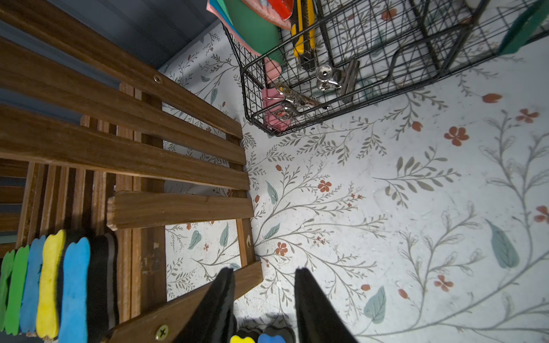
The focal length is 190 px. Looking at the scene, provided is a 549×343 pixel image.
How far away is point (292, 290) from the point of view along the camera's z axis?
0.751 ft

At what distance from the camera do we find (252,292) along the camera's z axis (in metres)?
0.252

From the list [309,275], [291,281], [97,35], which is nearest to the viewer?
[309,275]

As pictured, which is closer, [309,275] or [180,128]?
[309,275]

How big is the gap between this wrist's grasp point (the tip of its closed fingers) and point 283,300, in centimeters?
17.0

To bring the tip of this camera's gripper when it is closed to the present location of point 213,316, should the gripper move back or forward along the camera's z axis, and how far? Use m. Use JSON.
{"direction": "back", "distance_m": 0.030}

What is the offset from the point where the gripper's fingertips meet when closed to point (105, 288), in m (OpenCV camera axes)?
(-0.116, 0.030, 0.043)

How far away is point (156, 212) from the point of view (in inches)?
5.84

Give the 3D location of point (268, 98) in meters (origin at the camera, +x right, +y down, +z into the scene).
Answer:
(0.003, -0.084, 0.250)

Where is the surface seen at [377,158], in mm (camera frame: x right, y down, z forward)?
(122, -10, 209)

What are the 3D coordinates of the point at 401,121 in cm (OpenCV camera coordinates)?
(14.4, -4.7, 20.5)

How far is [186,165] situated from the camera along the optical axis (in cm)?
18.3

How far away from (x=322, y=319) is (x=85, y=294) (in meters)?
0.159

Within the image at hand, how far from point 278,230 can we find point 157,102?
0.191m

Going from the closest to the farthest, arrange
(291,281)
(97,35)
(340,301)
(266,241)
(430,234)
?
(97,35)
(430,234)
(340,301)
(291,281)
(266,241)

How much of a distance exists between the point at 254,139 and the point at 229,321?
0.230 metres

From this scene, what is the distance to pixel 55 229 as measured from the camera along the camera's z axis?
0.703ft

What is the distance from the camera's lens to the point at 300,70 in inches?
10.60

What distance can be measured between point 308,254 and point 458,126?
0.193m

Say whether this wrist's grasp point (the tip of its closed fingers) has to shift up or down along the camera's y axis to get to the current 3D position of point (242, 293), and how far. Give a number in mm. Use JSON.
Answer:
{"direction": "down", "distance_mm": 76}

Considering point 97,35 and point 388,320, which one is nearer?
point 97,35

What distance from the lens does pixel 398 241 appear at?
18.9 cm

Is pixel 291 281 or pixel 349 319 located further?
pixel 291 281

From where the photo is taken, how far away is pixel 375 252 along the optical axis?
0.197 m

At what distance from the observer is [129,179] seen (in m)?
0.155

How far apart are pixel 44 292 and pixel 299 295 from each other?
0.678ft

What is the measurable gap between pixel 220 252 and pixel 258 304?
0.083 meters
